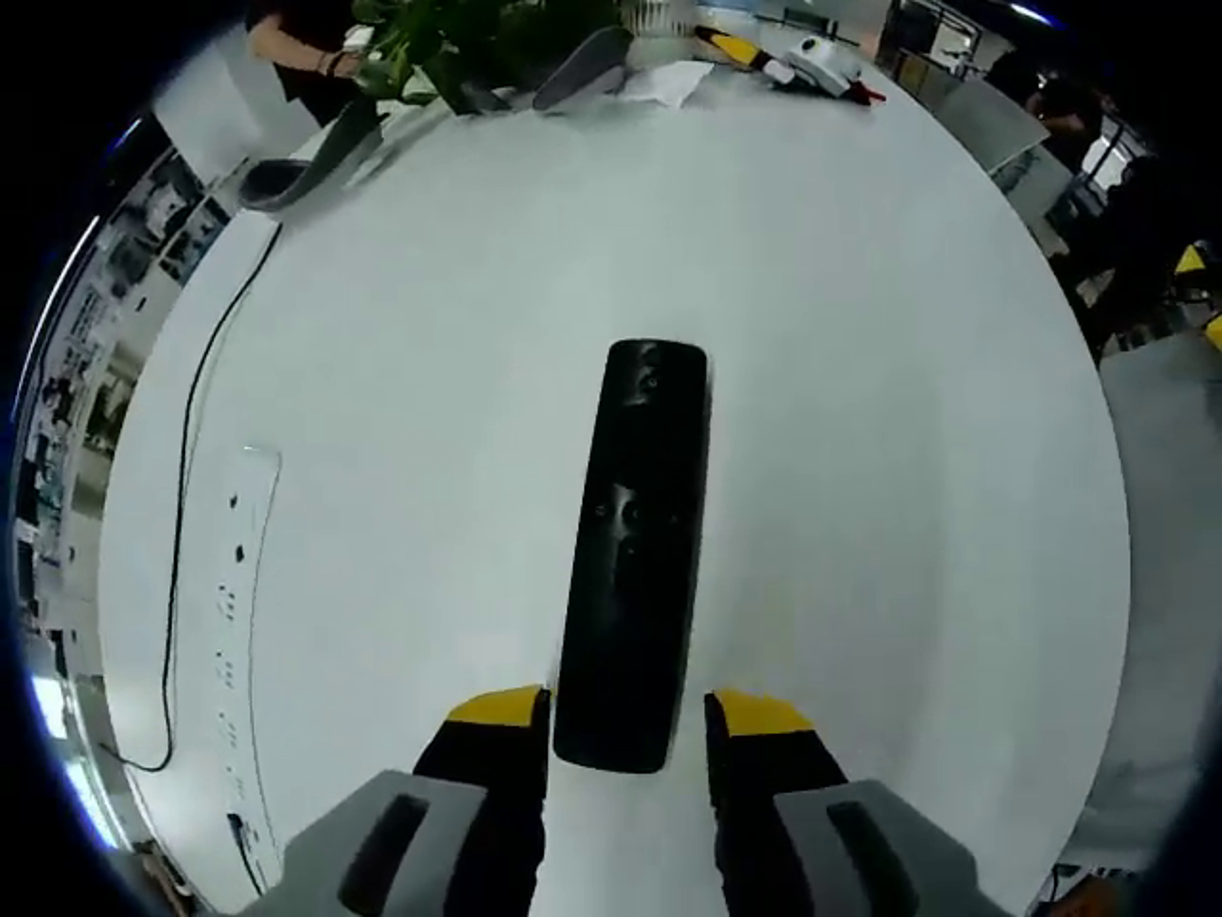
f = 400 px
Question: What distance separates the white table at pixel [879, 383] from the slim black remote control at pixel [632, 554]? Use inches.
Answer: Approximately 5.2 inches.

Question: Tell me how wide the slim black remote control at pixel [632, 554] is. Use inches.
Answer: Approximately 1.6 inches.

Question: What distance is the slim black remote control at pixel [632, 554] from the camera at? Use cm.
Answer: Approximately 12.3 centimetres.

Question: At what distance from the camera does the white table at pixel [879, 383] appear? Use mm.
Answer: Approximately 153 millimetres.

